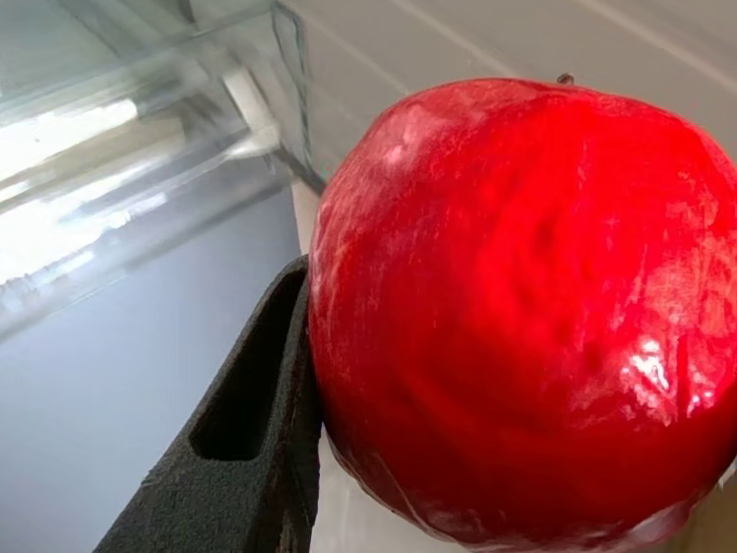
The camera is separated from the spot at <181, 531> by 7.2 centimetres.
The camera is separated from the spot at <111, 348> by 77.8 centimetres.
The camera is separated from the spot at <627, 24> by 24.9 centimetres.
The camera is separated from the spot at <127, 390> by 83.6 centimetres.
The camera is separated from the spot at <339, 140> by 48.8 centimetres.
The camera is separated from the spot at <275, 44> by 46.7 centimetres.
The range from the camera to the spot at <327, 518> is 118.0 centimetres.
